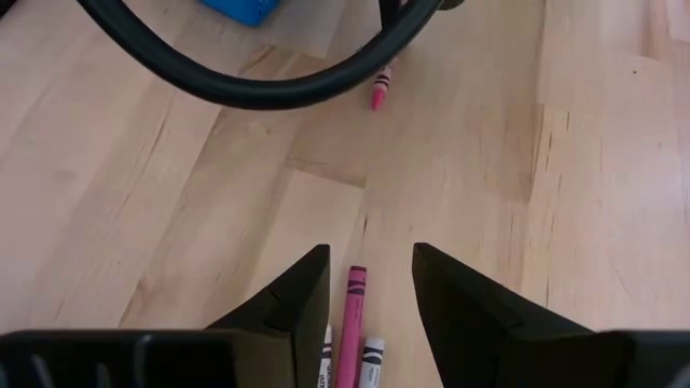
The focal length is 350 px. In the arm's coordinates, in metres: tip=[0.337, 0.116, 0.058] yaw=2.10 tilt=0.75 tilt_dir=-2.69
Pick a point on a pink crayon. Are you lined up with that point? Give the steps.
Pink crayon: pixel (355, 317)
Going straight down, the gripper lands at: (354, 284)
Error right in the image ≈ 0.000 m
Error up in the image ≈ -0.015 m
Image right, in the arm's axes = (cos(yaw), sin(yaw)) = (cos(2.10), sin(2.10)) = (-0.505, 0.863)
Image up, in the arm's axes = (-sin(yaw), cos(yaw)) = (-0.863, -0.505)
Move = error right · image right + error up · image up = 0.000 · (-0.505, 0.863) + (-0.015) · (-0.863, -0.505) = (0.013, 0.008) m
New position = tip + move = (0.337, 0.116) + (0.013, 0.008) = (0.350, 0.124) m
Length of the move = √(0.013² + 0.008²) = 0.015 m
Lined up (within 0.02 m)? 0.015 < 0.02, so yes
